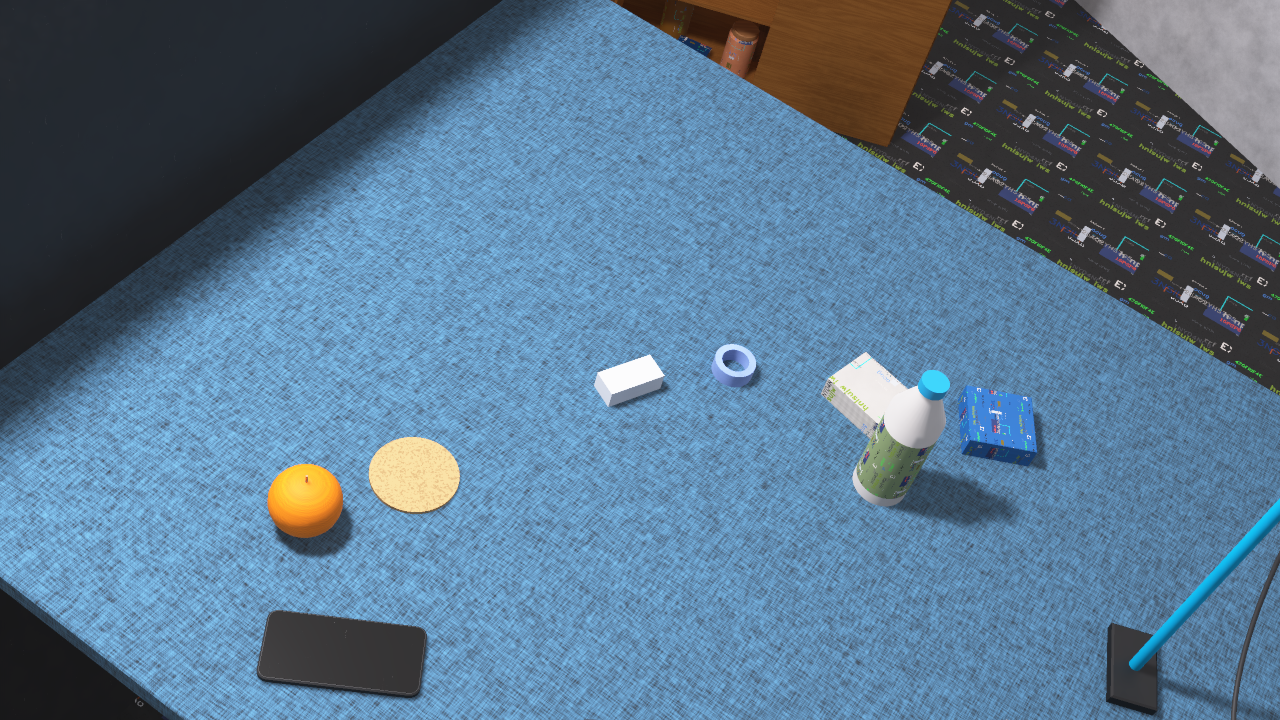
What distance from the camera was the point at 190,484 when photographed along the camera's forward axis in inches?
61.66

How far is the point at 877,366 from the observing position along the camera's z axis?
5.920ft

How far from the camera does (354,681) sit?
4.788 feet

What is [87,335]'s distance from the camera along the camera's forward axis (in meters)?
1.655

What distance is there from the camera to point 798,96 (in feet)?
11.450

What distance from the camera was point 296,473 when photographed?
152.1cm

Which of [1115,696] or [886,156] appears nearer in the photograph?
[1115,696]

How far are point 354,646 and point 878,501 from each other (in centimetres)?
59.4

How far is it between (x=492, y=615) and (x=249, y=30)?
0.669 meters

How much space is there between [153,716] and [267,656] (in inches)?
41.14

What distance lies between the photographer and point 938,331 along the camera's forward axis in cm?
190.2

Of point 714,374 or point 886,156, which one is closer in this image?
point 714,374

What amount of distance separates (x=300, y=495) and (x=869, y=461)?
23.84 inches

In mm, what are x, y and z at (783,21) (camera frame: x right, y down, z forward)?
(309, -728, 3347)

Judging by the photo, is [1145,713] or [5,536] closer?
[5,536]

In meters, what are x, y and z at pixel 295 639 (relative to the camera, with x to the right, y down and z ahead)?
(-0.327, 0.265, 1.474)

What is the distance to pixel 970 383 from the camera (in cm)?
185.9
